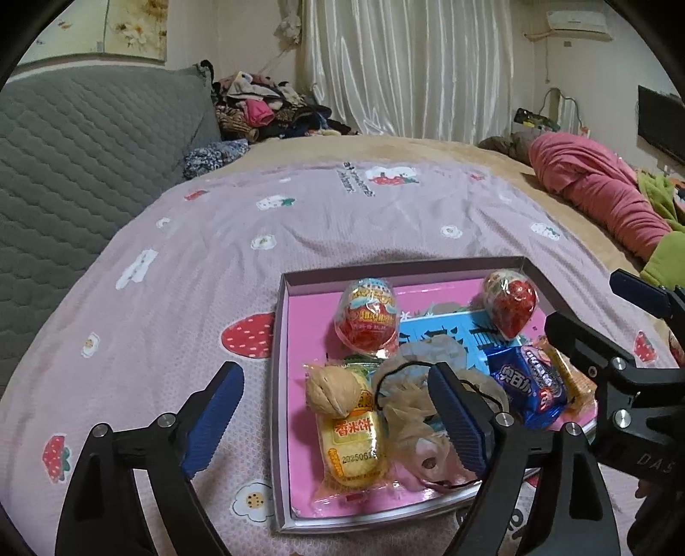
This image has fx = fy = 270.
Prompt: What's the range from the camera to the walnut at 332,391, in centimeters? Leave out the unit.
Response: 14.5

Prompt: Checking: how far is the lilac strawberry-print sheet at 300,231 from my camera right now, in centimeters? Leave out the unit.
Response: 36.8

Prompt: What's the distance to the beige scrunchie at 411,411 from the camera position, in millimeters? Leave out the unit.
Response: 141

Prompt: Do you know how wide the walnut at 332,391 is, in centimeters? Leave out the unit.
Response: 3.4

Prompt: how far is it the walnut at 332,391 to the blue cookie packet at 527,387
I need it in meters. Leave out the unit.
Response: 0.133

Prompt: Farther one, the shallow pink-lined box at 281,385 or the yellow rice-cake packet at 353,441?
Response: shallow pink-lined box

